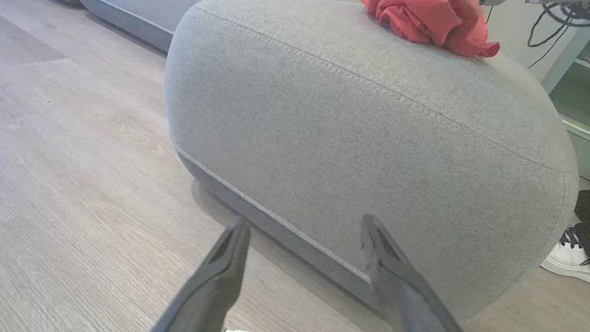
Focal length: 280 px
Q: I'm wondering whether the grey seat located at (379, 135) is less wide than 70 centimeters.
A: Yes.
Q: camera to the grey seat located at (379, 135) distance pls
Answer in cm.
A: 28.3 centimeters.
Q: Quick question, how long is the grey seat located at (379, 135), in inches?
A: 20.9 inches.
